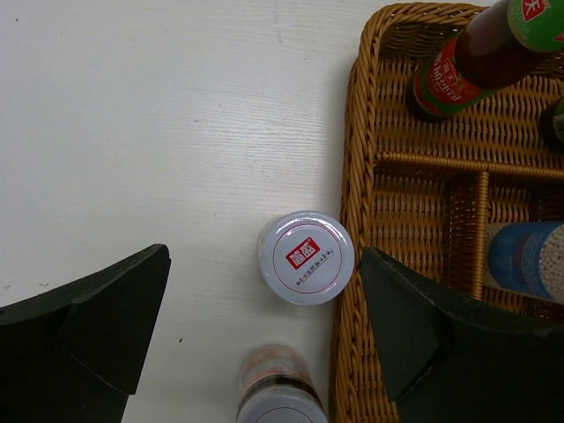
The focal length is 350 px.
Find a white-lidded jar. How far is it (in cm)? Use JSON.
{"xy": [306, 251], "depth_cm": 22.0}
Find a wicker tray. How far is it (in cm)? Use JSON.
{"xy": [426, 185], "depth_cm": 32.2}
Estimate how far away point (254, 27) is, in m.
0.321
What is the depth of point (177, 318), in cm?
30.4
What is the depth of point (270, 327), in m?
0.309
